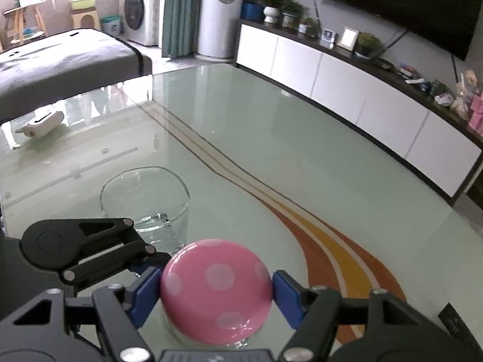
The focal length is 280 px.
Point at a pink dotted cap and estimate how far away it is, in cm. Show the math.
Position in the image: (215, 285)
Edges: (163, 274), (269, 309)
Apparent size = √((269 - 163)² + (309 - 274)²) = 112 px
Actual size ≈ 5.5 cm
Depth = focal length × actual size / apparent size = 280 × 5.5 / 112 = 13.8 cm
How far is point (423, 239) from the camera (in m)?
0.392
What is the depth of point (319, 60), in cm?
182.3
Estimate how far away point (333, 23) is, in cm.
193.9
